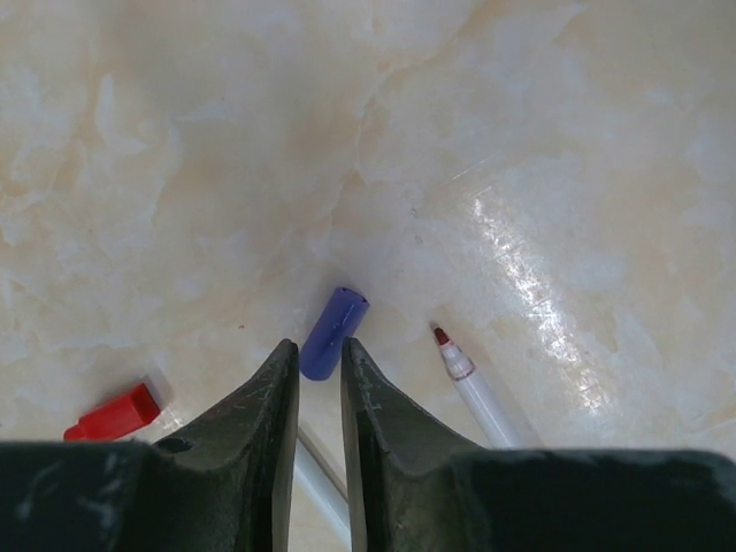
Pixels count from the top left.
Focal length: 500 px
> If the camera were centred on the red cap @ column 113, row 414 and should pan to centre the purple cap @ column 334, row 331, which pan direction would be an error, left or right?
left
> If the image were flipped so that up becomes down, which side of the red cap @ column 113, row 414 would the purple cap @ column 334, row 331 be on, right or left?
right
